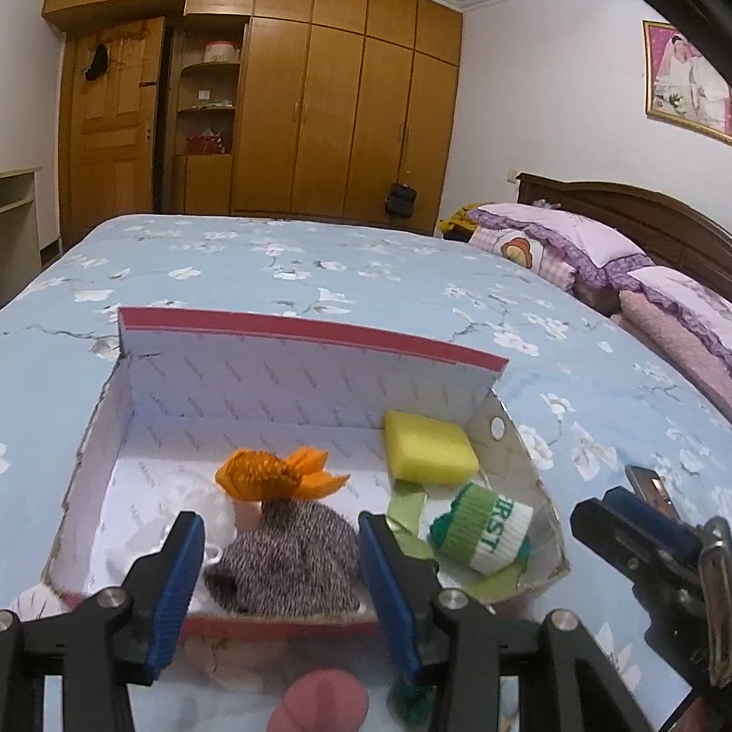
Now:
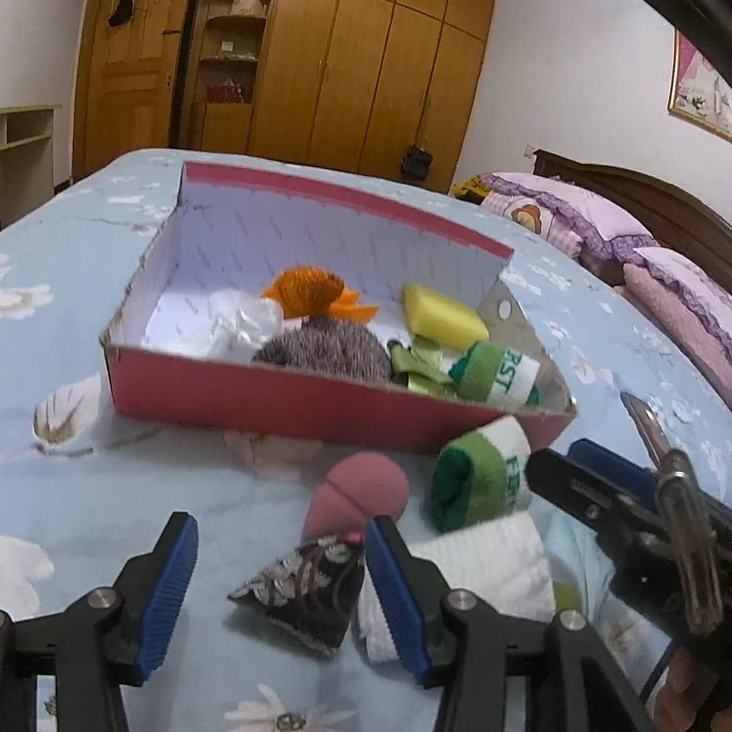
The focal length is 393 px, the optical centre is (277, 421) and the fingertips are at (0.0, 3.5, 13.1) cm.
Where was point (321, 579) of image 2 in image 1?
out of view
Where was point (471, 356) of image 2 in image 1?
[454, 512]
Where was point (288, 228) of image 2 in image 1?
[246, 370]
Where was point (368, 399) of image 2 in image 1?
[325, 629]
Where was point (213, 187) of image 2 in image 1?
[156, 335]
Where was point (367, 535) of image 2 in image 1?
out of view
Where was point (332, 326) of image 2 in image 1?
[292, 520]
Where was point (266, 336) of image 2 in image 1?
[215, 552]
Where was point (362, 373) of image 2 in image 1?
[321, 590]
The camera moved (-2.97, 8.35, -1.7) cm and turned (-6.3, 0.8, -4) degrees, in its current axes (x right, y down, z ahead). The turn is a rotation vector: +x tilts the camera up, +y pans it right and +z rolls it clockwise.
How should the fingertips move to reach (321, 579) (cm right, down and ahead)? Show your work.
In image 1: out of view, so can't triangulate
Depth ≈ 12.5 cm
Right of the camera ≈ 1.5 cm
Down from the camera ≈ 5.4 cm
Offset = (right, down, depth) − fingertips = (1.5, 5.4, 12.5) − (0.0, 3.5, 13.1) = (1.5, 1.9, -0.6) cm
Between the fingers? maybe
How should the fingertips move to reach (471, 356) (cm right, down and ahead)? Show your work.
In image 1: (454, 512)
Lens distortion: too large to triangulate
Depth ≈ 24.1 cm
Right of the camera ≈ 13.1 cm
Down from the camera ≈ -4.4 cm
Offset = (right, down, depth) − fingertips = (13.1, -4.4, 24.1) − (0.0, 3.5, 13.1) = (13.1, -7.9, 11.0) cm
Between the fingers? no
